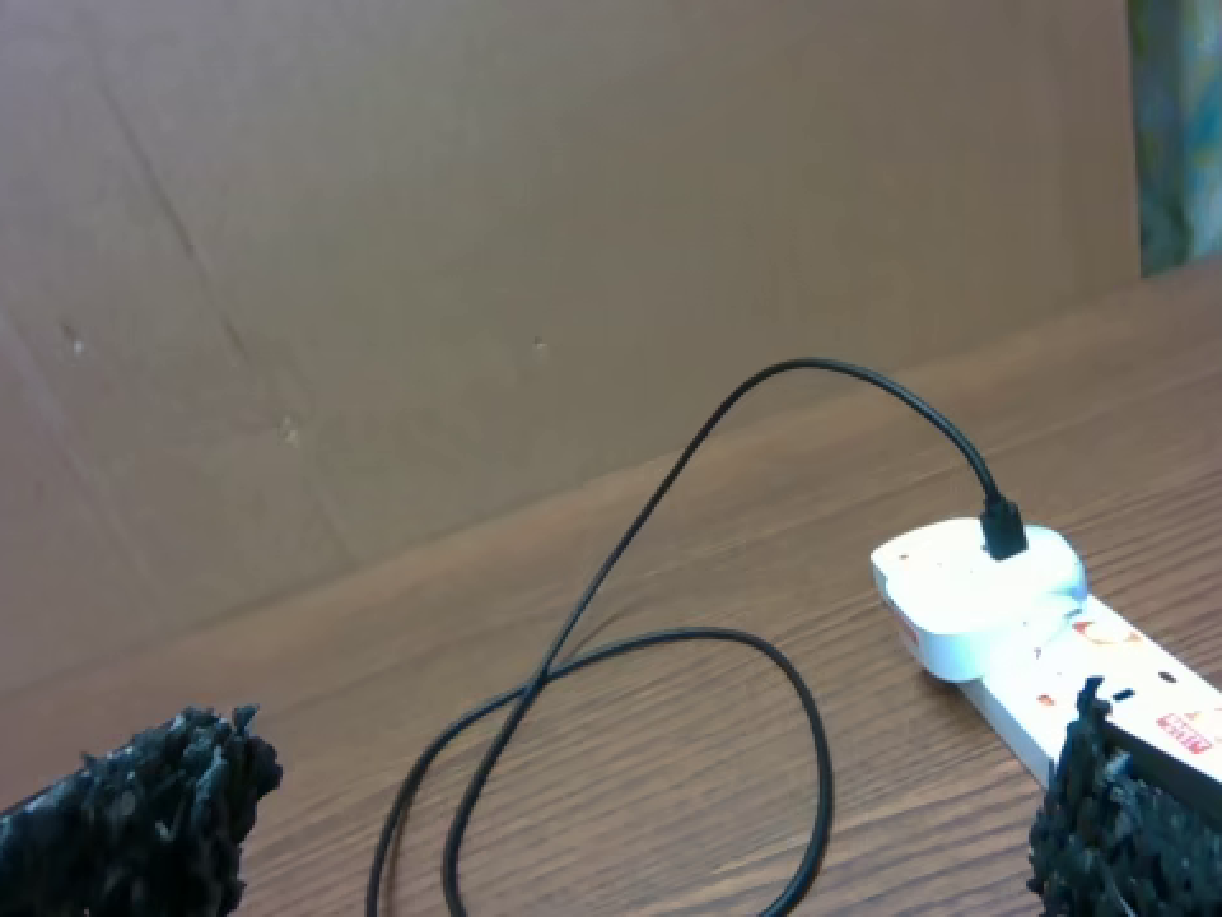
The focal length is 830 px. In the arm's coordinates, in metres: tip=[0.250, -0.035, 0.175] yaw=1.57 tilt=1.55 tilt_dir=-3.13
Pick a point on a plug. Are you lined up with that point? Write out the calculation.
Plug: at (1006, 533)
Where the gripper would land, going straight down: below the picture
Offset right in the picture ≈ 0.095 m
Offset up in the picture ≈ 0.193 m
Picture right, in the arm's axes = (cos(yaw), sin(yaw)) = (cos(1.57), sin(1.57)) = (0.001, 1.000)
Picture up, in the arm's axes = (-sin(yaw), cos(yaw)) = (-1.000, 0.001)
Move = offset right × picture right + offset up × picture up = 0.095 × (0.001, 1.000) + 0.193 × (-1.000, 0.001) = (-0.193, 0.095) m
New position = tip + move = (0.250, -0.035) + (-0.193, 0.095) = (0.057, 0.060) m
Length of the move = √((-0.193)² + 0.095²) = 0.215 m
Lined up (within 0.02 m)? 0.215 ≥ 0.02, so no
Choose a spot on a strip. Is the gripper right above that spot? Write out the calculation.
Strip: at (1123, 676)
Where the gripper would land, going straight down: below the picture
Offset right in the picture ≈ 0.116 m
Offset up in the picture ≈ 0.154 m
Picture right, in the arm's axes = (cos(yaw), sin(yaw)) = (cos(1.57), sin(1.57)) = (0.001, 1.000)
Picture up, in the arm's axes = (-sin(yaw), cos(yaw)) = (-1.000, 0.001)
Move = offset right × picture right + offset up × picture up = 0.116 × (0.001, 1.000) + 0.154 × (-1.000, 0.001) = (-0.154, 0.116) m
New position = tip + move = (0.250, -0.035) + (-0.154, 0.116) = (0.096, 0.081) m
Length of the move = √((-0.154)² + 0.116²) = 0.193 m
Lined up (within 0.02 m)? 0.193 ≥ 0.02, so no
